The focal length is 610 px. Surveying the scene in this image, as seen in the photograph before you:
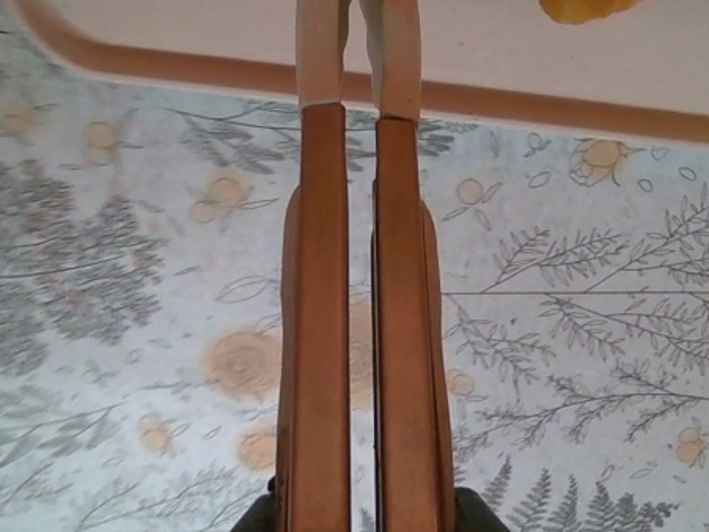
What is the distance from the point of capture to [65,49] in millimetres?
203

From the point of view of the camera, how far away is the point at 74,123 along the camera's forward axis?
8.54 inches

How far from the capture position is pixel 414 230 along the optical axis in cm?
9.4

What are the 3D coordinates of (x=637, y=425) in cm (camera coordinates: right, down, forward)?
(11.9, 6.7, 25.2)

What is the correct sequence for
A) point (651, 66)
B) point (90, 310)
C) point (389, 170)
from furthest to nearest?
point (90, 310) > point (651, 66) > point (389, 170)

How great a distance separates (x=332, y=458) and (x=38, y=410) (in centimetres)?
21.2

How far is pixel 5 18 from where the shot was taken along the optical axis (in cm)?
20.9

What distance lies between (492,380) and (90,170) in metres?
0.172

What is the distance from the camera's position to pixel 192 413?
0.247 meters

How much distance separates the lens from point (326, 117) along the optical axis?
0.325 ft

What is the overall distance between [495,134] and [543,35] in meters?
0.035

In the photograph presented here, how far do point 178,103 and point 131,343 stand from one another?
0.093m

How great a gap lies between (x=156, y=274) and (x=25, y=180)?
2.22 inches

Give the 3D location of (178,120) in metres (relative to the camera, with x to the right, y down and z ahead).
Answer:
(-0.061, -0.050, 0.218)

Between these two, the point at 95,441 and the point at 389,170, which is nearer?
the point at 389,170

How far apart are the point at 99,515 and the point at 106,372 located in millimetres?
70

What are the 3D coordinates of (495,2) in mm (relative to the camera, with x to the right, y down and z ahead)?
(47, -86, 208)

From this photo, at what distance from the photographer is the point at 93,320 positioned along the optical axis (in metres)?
0.236

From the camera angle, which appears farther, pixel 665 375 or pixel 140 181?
pixel 665 375

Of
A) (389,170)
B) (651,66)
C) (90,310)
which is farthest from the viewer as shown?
(90,310)

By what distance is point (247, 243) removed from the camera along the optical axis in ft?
0.753

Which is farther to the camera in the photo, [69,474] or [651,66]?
[69,474]

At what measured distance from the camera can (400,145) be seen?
0.100 m
